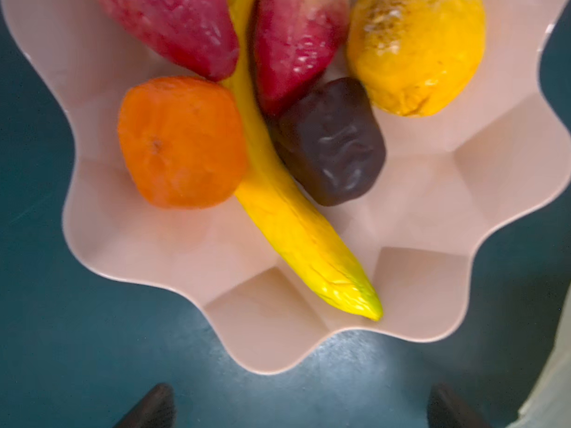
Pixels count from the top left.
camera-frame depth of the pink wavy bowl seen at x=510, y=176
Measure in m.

0.168 m

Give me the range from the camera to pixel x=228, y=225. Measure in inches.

7.3 in

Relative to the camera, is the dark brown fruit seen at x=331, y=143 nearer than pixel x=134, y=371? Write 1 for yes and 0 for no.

1

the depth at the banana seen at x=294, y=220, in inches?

6.4 in

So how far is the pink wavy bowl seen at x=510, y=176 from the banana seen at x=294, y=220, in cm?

12.3 cm

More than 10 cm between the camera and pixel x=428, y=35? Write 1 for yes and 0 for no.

1

